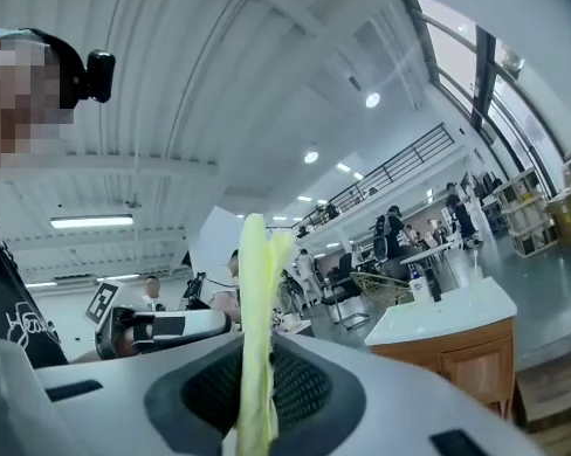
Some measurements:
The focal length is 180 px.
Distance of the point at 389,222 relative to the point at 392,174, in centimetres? 347.2 cm
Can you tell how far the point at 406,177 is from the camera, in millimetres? 5088 mm
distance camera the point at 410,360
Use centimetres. 53.8 cm
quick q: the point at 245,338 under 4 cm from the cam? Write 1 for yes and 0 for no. 0
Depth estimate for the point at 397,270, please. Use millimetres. 1916 mm
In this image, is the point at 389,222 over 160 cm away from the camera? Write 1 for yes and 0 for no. 1
